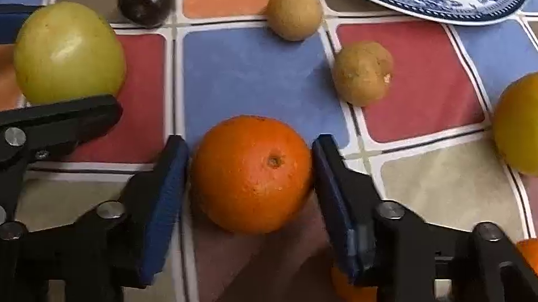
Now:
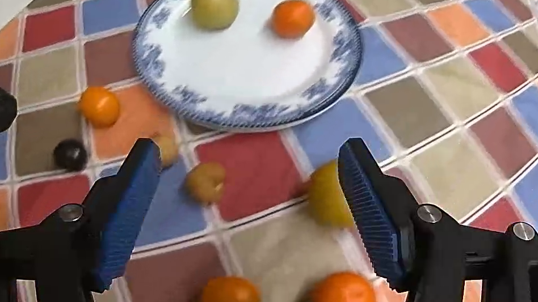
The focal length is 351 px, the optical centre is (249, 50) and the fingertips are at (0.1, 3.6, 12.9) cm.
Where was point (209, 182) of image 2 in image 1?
[375, 68]
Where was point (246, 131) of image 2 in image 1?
[414, 17]
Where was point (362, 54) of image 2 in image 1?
out of view
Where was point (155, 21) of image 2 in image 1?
out of view
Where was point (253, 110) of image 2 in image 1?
out of view
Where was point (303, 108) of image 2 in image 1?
[479, 10]
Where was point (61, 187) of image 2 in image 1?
[122, 43]
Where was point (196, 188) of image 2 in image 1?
[354, 74]
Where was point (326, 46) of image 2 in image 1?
out of view
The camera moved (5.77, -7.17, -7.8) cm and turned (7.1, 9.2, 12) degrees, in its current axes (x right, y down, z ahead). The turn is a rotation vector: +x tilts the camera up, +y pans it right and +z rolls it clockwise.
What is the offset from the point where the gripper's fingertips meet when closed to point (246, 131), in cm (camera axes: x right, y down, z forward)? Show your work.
Match in image 1: (414, 17)
Lens distortion: too large to triangulate
Depth by eye: about 25.8 cm
Right of the camera = (x - centre x) * depth / focal length = (246 - 249) * 25.8 / 351 = -0.2 cm
Down from the camera = (y - centre y) * depth / focal length = (131 - 50) * 25.8 / 351 = 6.0 cm
Offset = (right, down, depth) - fingertips = (-0.2, 6.0, 25.8) - (0.1, 3.6, 12.9) = (-0.3, 2.4, 12.9) cm
Is that point where the fingertips would close? no
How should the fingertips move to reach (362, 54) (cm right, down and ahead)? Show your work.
Match in image 1: out of view, so can't triangulate
Depth by eye: about 31.3 cm
Right of the camera: about 10.5 cm
Down from the camera: about 0.3 cm
Offset = (right, down, depth) - fingertips = (10.5, 0.3, 31.3) - (0.1, 3.6, 12.9) = (10.4, -3.3, 18.4) cm
Is that point where the fingertips would close? no
